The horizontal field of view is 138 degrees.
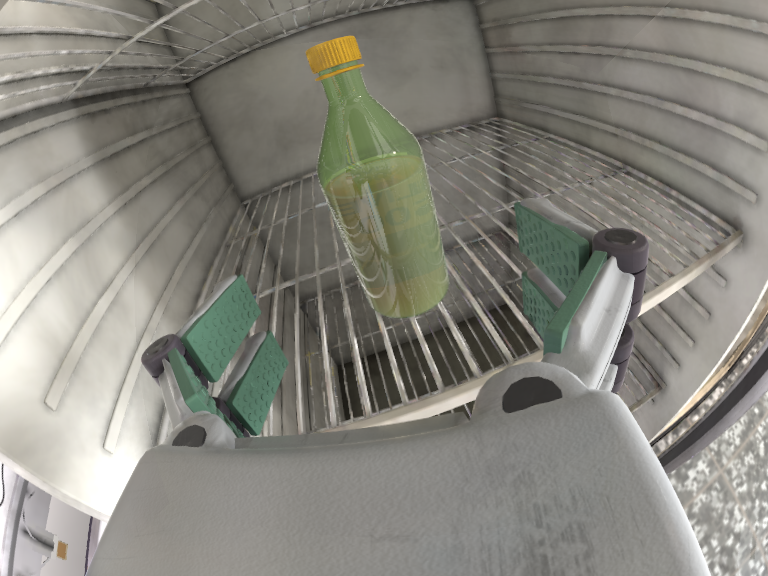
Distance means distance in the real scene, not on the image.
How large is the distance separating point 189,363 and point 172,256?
13.40 inches

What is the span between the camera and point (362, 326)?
968 millimetres

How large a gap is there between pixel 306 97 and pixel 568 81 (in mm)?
497

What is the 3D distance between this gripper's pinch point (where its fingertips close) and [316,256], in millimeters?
250

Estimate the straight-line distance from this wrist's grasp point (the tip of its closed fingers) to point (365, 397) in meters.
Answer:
0.105

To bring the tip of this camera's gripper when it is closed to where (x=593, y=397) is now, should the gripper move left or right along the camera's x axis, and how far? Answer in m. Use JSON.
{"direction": "right", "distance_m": 0.024}

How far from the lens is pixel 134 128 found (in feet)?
0.976

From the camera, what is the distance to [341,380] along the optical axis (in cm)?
100.1

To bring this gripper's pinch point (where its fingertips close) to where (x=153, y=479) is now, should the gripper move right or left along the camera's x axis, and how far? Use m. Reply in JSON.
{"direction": "left", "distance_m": 0.038}

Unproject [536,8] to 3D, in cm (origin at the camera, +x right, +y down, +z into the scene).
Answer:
(25.7, -47.0, 34.3)

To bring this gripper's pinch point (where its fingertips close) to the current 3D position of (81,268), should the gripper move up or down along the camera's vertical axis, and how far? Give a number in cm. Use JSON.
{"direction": "up", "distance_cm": 1.9}

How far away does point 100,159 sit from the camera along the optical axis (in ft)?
0.737

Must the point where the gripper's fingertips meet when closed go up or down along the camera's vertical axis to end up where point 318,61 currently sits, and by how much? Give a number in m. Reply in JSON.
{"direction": "up", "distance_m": 0.130}

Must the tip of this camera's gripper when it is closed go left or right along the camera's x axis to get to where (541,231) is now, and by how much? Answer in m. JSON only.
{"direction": "right", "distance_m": 0.049}

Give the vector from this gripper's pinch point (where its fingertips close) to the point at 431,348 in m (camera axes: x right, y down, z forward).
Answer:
(0.152, 0.192, 0.873)

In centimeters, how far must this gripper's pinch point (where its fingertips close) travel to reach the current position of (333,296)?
76.2

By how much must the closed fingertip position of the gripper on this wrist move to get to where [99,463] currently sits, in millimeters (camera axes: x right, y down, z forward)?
(-213, 129, 13)

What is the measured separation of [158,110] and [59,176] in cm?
28.2

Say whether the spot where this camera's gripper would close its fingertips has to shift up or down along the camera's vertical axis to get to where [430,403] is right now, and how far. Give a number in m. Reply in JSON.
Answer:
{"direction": "down", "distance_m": 0.068}

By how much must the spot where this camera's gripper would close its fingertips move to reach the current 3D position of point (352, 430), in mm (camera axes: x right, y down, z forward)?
(-6, 20, -84)
